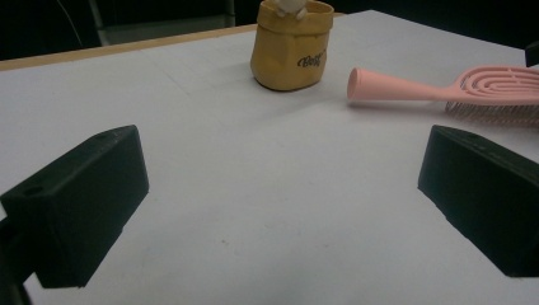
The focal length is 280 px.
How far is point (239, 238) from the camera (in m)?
0.16
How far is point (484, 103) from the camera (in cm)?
25.1
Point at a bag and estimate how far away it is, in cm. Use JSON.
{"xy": [291, 43], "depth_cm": 26.5}
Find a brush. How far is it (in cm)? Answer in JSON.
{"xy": [412, 90], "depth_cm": 26.2}
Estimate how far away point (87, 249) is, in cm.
6.1
